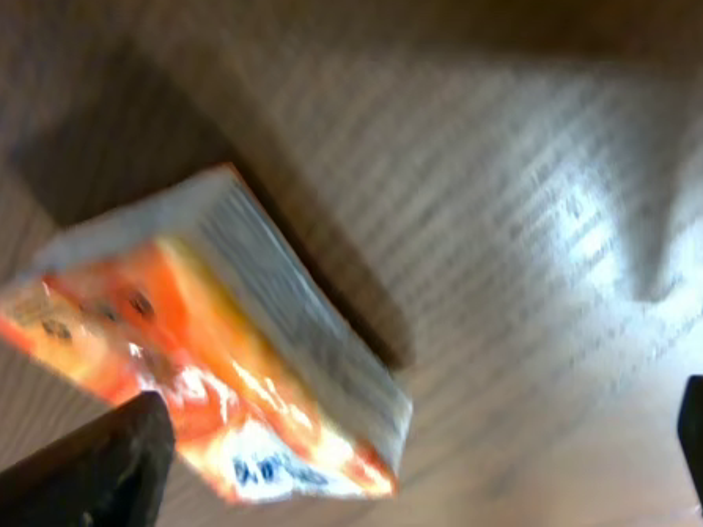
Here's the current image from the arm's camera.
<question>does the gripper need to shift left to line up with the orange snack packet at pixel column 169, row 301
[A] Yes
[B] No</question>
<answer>[A] Yes</answer>
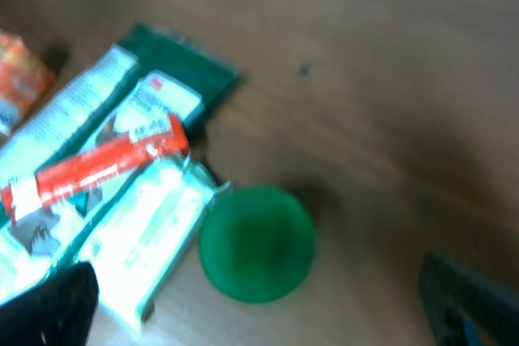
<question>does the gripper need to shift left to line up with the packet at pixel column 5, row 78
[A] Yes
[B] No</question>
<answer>[A] Yes</answer>
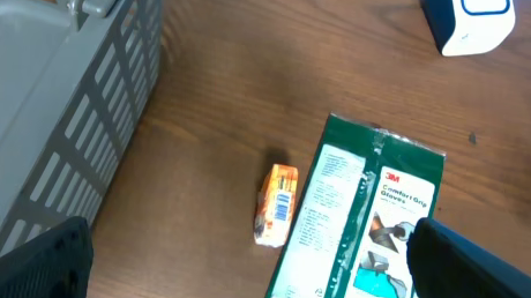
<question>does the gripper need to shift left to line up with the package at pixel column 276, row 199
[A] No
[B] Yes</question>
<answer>[A] No</answer>
